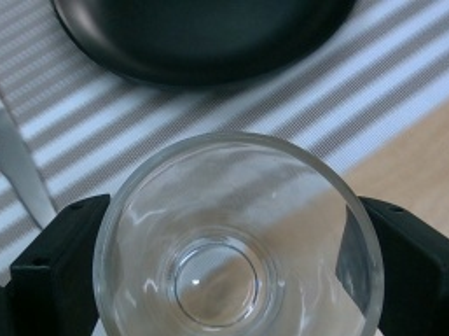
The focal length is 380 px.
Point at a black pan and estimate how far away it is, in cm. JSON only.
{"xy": [168, 42], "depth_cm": 25.1}
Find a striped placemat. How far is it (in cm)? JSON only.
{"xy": [409, 48], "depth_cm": 25.3}
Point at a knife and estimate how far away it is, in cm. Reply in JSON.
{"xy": [16, 165], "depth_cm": 24.5}
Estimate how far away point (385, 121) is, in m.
0.24
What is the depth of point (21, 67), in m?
0.27
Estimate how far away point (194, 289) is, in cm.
19.2
